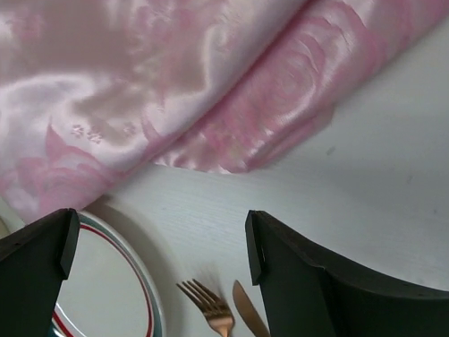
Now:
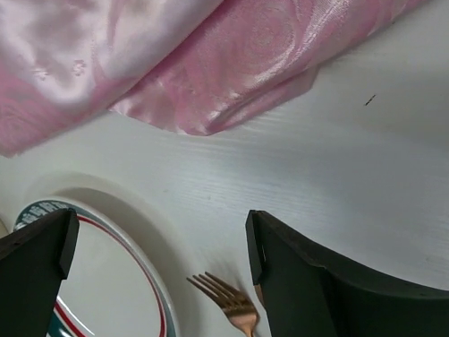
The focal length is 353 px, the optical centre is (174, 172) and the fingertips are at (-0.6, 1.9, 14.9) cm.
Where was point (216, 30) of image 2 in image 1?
[248, 87]
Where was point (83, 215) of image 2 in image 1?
[86, 223]
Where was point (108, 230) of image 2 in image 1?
[107, 237]
